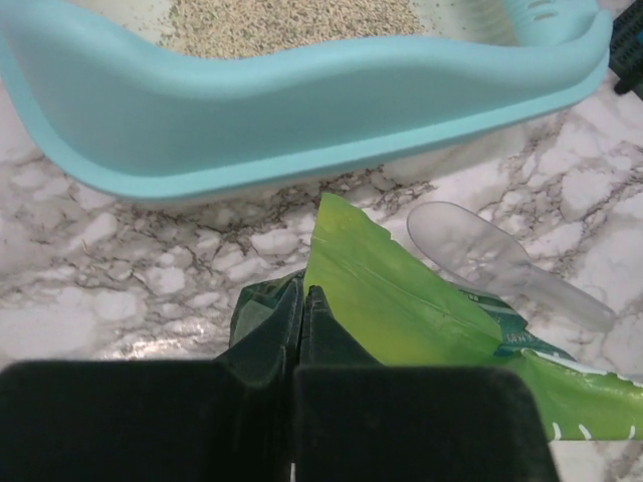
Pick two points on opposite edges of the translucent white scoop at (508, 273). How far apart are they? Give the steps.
True size ~ 22.8 cm
Opposite edges: (409, 214), (606, 331)
Size in the image = sqrt((606 - 409)**2 + (331 - 214)**2) = 229 px
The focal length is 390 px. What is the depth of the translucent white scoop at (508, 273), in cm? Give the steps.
Depth = focal length * true size / size in the image = 390 * 22.8 / 229 = 38.8 cm
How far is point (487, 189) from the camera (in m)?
0.394
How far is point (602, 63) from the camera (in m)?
0.333
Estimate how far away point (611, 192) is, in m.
0.422
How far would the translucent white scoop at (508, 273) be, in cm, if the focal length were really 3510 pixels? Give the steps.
Depth = focal length * true size / size in the image = 3510 * 22.8 / 229 = 349.5 cm
